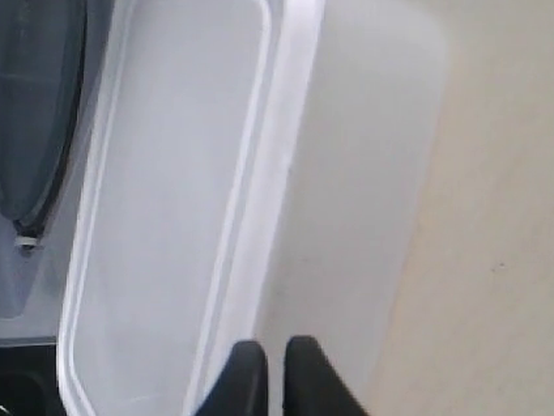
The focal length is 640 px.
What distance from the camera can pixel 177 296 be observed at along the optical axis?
193mm

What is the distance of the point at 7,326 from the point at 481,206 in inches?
11.89

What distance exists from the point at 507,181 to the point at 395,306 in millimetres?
54

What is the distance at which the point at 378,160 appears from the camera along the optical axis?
18.2 cm

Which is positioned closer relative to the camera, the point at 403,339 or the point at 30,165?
the point at 403,339

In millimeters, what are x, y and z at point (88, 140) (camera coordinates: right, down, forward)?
(-90, -32, 309)

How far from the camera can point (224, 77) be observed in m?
0.177

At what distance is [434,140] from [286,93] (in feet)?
0.203

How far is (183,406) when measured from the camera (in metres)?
0.183

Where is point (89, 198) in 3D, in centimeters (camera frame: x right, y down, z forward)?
(-7.7, -0.4, 26.4)

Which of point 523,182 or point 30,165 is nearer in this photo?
point 523,182

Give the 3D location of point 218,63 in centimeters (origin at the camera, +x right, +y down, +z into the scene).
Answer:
(-1.6, -4.0, 18.0)

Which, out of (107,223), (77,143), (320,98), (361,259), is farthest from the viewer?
(77,143)

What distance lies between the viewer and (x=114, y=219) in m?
0.242

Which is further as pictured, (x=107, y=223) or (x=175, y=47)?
(x=107, y=223)

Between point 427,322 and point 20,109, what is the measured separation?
299 millimetres

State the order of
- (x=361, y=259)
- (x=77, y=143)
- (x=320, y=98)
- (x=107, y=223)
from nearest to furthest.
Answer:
(x=320, y=98)
(x=361, y=259)
(x=107, y=223)
(x=77, y=143)

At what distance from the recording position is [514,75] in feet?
0.570

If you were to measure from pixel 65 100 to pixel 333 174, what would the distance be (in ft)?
0.606

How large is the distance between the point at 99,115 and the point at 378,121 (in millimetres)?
126

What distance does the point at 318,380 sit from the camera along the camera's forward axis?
0.320 feet

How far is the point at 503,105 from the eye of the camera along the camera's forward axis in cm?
17.6

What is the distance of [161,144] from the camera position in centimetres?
21.0
